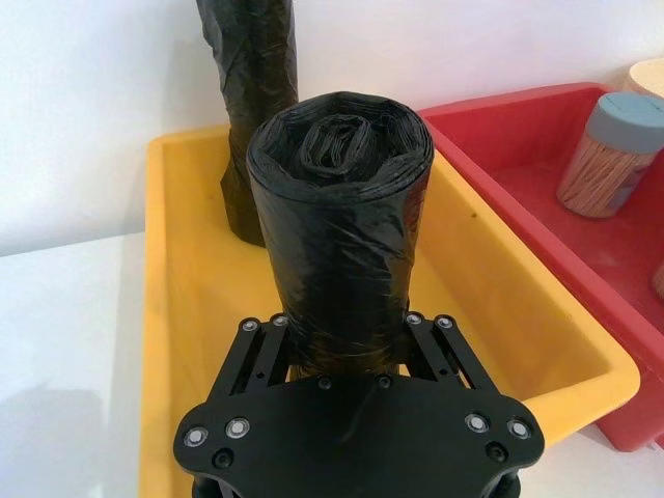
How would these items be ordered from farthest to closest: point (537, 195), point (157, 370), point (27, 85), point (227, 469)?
point (537, 195), point (27, 85), point (157, 370), point (227, 469)

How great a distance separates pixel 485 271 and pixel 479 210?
0.034 m

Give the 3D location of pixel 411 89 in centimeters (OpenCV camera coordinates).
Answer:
(6.0, -11.9, 30.2)

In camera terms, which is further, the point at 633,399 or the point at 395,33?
the point at 395,33

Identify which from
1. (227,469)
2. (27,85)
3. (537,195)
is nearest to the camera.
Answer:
(227,469)

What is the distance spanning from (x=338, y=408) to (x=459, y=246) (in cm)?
16.5

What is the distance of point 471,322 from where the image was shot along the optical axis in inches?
9.79

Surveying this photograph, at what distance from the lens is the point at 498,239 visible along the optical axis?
0.209 meters

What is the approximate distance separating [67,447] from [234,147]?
184 mm

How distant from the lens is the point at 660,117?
27.0 cm

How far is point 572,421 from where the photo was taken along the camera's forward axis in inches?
5.47

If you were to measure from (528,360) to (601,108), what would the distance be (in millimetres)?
196

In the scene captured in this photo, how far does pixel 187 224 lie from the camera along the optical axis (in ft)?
0.974

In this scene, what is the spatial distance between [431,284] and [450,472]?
19.2 centimetres

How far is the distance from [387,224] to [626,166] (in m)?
0.281

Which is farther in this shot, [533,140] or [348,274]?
[533,140]

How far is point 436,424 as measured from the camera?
10.0 cm

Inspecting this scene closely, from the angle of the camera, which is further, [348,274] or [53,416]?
[53,416]

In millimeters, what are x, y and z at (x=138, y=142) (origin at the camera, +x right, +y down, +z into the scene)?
(-131, -73, 277)

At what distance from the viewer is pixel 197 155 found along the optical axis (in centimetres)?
27.9

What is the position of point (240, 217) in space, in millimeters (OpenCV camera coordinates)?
(-63, -23, 286)

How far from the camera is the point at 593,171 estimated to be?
11.87 inches

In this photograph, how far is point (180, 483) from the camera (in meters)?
0.126
